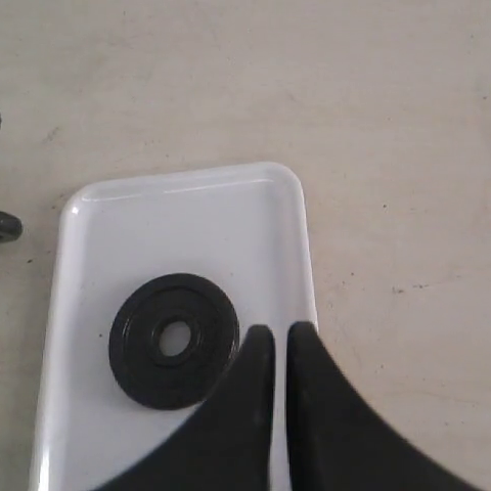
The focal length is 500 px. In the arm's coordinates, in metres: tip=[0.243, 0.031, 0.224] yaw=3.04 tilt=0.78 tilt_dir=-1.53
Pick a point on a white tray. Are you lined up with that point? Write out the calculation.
White tray: pixel (228, 225)
Going straight down, the gripper lands at: (322, 416)
Gap right in the picture ≈ -0.073 m
Gap up in the picture ≈ 0.142 m
Picture right, in the arm's axes = (cos(yaw), sin(yaw)) = (cos(3.04), sin(3.04)) = (-0.995, 0.101)
Picture up, in the arm's axes = (-sin(yaw), cos(yaw)) = (-0.101, -0.995)
Move = gap right · picture right + gap up · picture up = -0.073 · (-0.995, 0.101) + 0.142 · (-0.101, -0.995) = (0.058, -0.149) m
Target = tip + move = (0.243, 0.031) + (0.058, -0.149) = (0.301, -0.118) m
Length of the move = √(0.058² + (-0.149)²) = 0.160 m
Lined up (within 0.02 m)? 0.160 ≥ 0.02, so no
